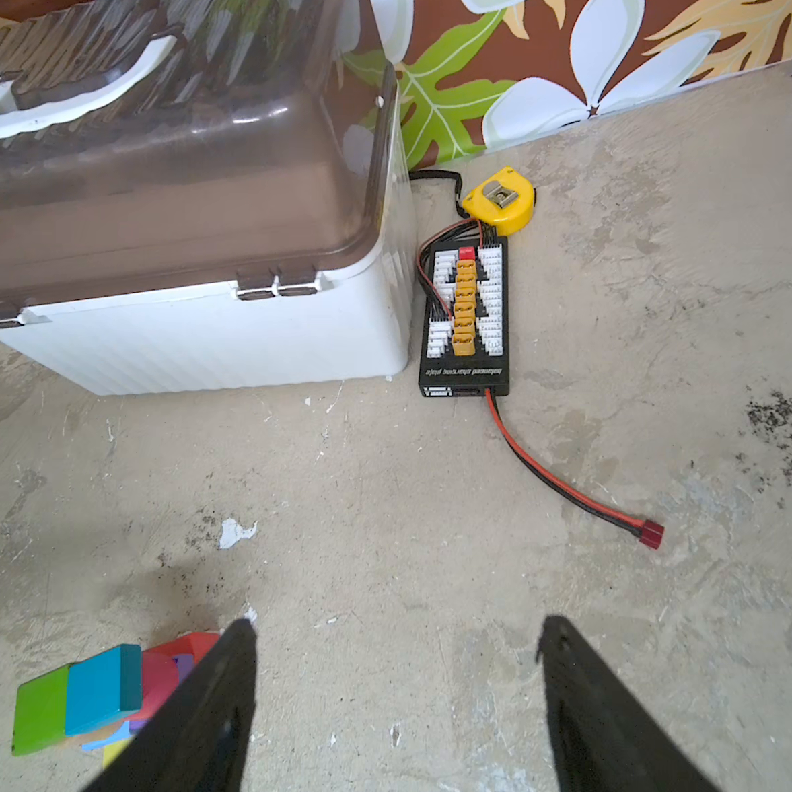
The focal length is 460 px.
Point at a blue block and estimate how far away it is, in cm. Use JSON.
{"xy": [103, 700], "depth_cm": 22.2}
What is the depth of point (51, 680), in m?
0.23
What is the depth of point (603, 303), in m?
0.36
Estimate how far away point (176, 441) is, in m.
0.40
